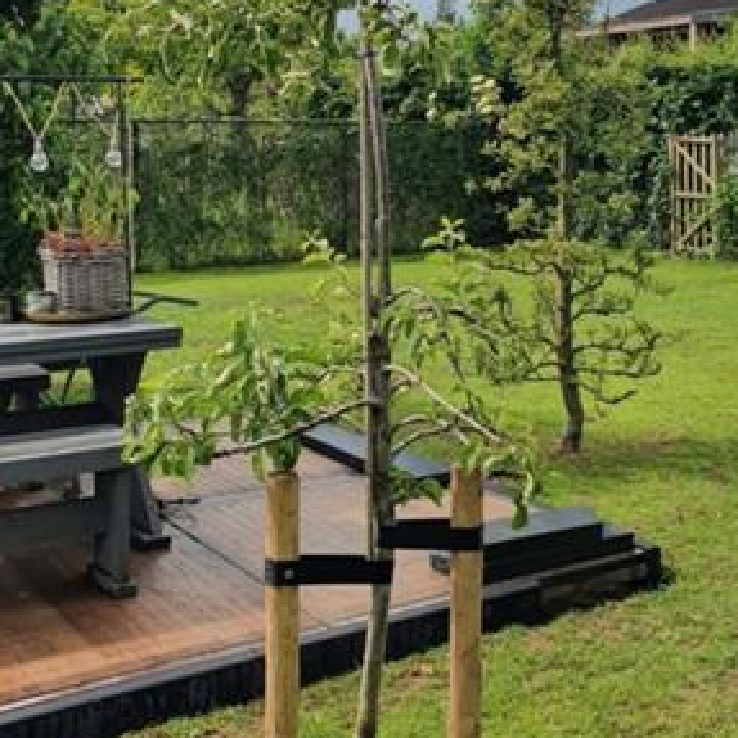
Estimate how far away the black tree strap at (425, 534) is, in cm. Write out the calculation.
Edge pixels: (379, 533), (483, 538)
True size ≈ 20.2 cm
Size in pixels = √((483 − 379)² + (538 − 533)²) = 104 px
Focal length ≈ 1160 px
Depth = focal length × true size / size in pixels = 1160 × 20.2 / 104 = 225.3 cm
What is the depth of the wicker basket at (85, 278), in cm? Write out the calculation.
Edge pixels: (42, 283), (129, 283)
True size ≈ 30.2 cm
Size in pixels = 129 − 42 = 87 px
Depth = focal length × true size / size in pixels = 1160 × 30.2 / 87 = 402.7 cm
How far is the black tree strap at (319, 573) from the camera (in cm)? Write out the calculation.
Edge pixels: (263, 573), (391, 569)
True size ≈ 24.3 cm
Size in pixels = √((391 − 263)² + (573 − 569)²) = 128 px
Depth = focal length × true size / size in pixels = 1160 × 24.3 / 128 = 220.2 cm
